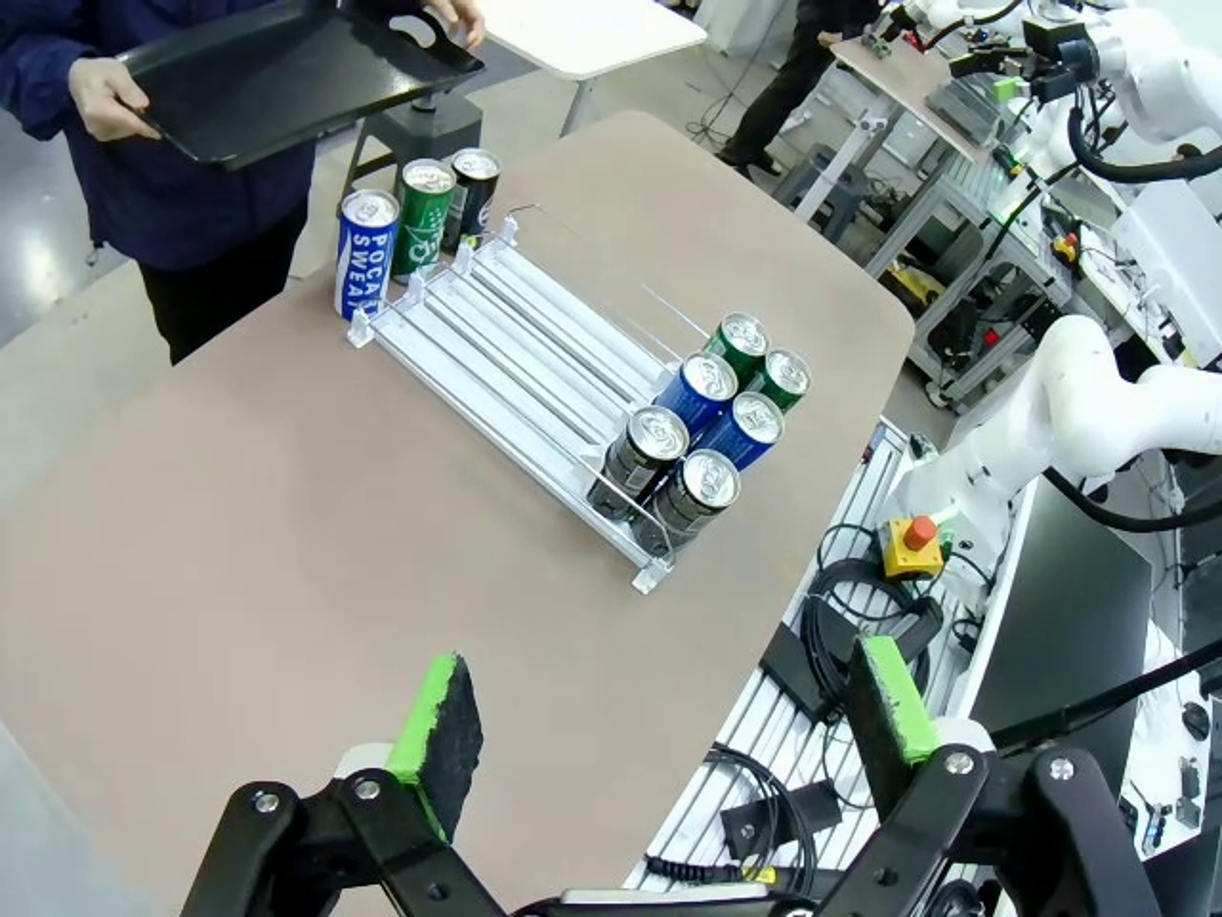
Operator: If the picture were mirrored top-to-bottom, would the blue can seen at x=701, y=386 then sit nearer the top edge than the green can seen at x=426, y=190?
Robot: yes
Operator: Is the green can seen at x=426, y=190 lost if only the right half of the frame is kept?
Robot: yes
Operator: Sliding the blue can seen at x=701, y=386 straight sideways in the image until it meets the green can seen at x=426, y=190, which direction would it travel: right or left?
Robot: left
